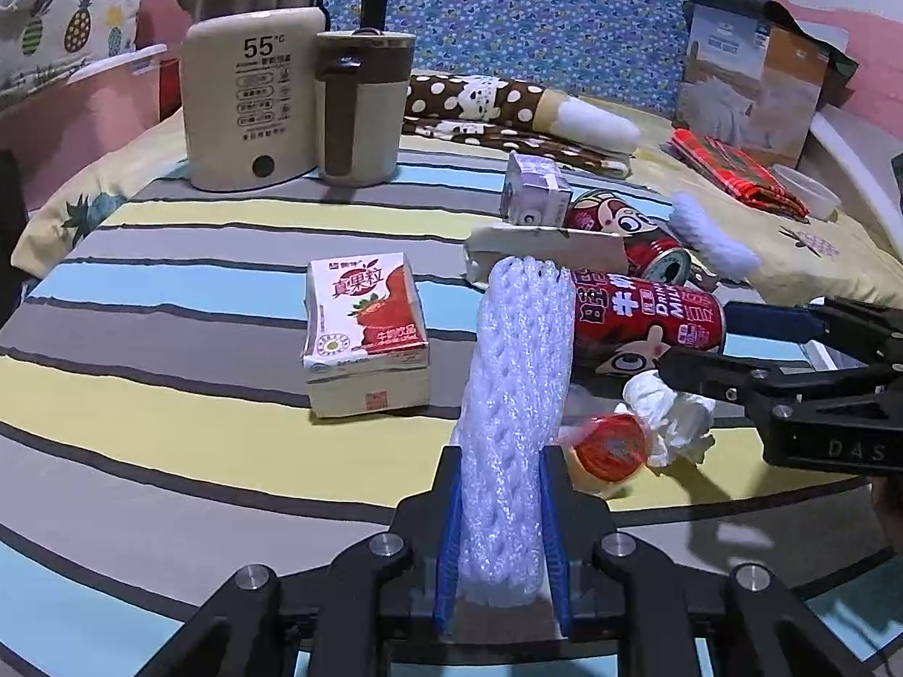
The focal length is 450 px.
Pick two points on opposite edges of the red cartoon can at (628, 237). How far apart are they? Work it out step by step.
Actual span ≈ 9.5 cm
Edges: (577, 199), (686, 281)
Apparent span = sqrt((686 - 577)^2 + (281 - 199)^2) = 136 px
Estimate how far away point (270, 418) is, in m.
0.168
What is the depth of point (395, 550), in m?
0.075
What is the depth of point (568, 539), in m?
0.080
